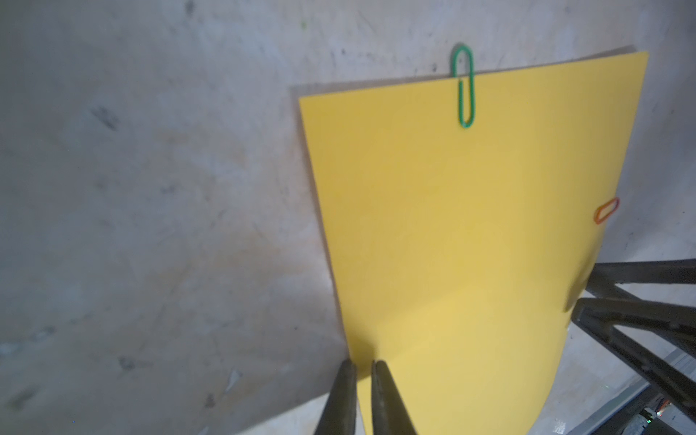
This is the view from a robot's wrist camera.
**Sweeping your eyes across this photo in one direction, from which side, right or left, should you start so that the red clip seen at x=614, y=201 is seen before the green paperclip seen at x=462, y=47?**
right

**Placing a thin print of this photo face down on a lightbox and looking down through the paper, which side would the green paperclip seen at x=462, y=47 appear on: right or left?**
left

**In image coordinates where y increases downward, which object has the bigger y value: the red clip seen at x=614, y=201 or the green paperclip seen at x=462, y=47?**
the red clip

